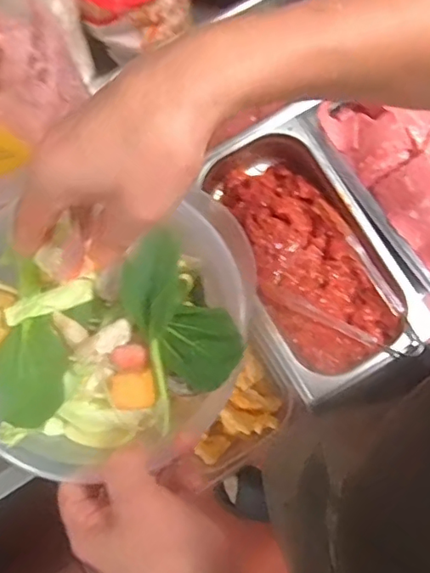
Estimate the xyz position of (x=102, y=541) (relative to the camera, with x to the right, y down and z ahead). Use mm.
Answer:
(-72, 163, 354)

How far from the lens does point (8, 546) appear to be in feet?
4.571

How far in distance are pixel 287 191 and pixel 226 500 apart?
0.888 m

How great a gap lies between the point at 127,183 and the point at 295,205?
1.444 ft

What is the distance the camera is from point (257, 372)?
648 mm

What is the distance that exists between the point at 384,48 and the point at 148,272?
0.740ft

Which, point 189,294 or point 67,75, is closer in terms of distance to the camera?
point 189,294

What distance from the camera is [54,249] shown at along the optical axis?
444 millimetres

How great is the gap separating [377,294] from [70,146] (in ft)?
1.549

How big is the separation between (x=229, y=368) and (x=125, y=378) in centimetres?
7.9

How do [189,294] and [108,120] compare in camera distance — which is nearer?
[108,120]

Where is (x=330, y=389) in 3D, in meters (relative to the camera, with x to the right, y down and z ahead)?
(0.133, 0.118, 0.629)

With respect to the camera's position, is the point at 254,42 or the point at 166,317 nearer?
the point at 254,42

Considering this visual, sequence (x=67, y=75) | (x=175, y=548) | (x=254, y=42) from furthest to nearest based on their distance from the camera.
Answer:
(x=67, y=75) → (x=175, y=548) → (x=254, y=42)

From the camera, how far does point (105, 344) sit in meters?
0.414

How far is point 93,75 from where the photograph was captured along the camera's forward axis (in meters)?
0.698

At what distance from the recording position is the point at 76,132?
0.922ft

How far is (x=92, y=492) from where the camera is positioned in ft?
1.299

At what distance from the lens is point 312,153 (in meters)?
0.677

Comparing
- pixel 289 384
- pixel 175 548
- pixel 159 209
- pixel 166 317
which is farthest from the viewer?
pixel 289 384

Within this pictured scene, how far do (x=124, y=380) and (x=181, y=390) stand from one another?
0.141ft

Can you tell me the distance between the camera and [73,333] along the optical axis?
432mm

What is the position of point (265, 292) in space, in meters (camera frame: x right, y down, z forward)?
(0.060, 0.007, 0.648)
